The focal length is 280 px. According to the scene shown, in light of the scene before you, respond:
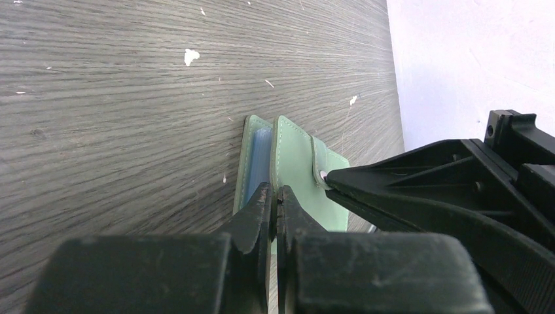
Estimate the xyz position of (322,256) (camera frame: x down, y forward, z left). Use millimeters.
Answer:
(11, 33, -5)

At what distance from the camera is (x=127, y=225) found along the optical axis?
10.5 centimetres

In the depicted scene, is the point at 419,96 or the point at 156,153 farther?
the point at 419,96

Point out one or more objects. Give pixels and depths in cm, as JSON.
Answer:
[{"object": "card holder", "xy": [292, 157], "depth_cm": 16.0}, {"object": "table", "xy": [118, 98], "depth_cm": 10.5}]

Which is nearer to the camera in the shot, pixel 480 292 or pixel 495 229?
pixel 480 292

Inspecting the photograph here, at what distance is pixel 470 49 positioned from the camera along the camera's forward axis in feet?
1.65

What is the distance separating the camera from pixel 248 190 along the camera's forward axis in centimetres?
15.9

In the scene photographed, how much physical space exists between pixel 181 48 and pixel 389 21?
0.54m

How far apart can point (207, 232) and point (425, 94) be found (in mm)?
563

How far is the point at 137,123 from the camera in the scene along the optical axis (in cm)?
11.1

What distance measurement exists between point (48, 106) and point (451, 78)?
24.15 inches

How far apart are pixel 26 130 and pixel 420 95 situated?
0.62m

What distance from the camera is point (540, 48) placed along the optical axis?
0.46 m

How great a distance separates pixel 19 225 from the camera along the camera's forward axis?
0.262 feet

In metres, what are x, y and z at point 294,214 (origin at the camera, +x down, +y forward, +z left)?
(0.020, 0.101, -0.006)

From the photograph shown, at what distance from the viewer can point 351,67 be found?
328 mm

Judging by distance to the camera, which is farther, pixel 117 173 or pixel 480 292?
pixel 117 173

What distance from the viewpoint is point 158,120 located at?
0.12 meters
